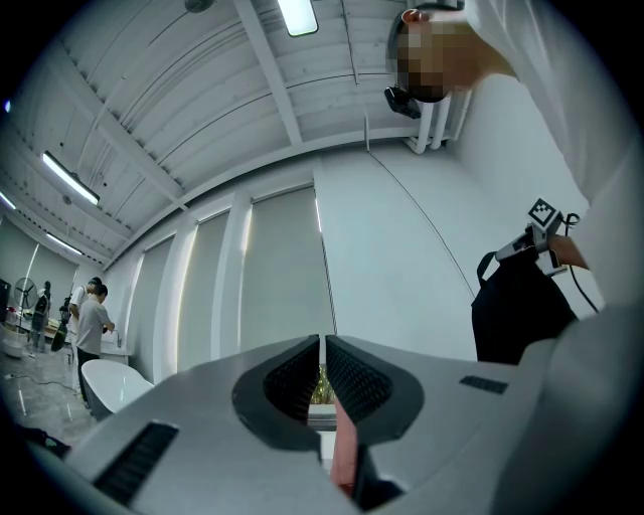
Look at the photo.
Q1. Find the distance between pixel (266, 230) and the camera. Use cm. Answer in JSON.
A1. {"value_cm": 145.5}

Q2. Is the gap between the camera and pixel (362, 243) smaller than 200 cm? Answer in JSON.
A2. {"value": true}

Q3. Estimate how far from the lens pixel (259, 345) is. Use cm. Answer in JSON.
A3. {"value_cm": 100.3}

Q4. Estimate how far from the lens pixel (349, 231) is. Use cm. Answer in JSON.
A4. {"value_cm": 100.8}

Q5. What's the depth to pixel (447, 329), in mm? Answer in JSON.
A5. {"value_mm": 631}

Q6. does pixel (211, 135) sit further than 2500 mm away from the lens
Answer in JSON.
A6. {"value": false}

